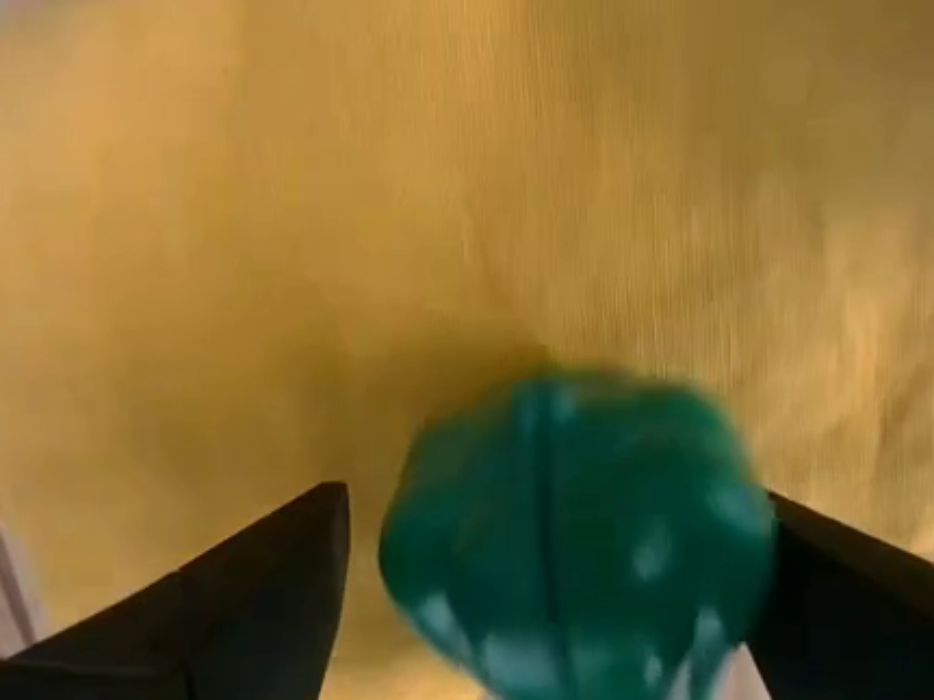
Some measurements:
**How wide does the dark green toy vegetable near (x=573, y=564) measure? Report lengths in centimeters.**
5 cm

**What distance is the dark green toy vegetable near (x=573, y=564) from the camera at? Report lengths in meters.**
0.08 m

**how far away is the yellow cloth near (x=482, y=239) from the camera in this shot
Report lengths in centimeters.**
10 cm

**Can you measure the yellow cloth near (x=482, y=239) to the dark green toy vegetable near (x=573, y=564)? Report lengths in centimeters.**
5 cm

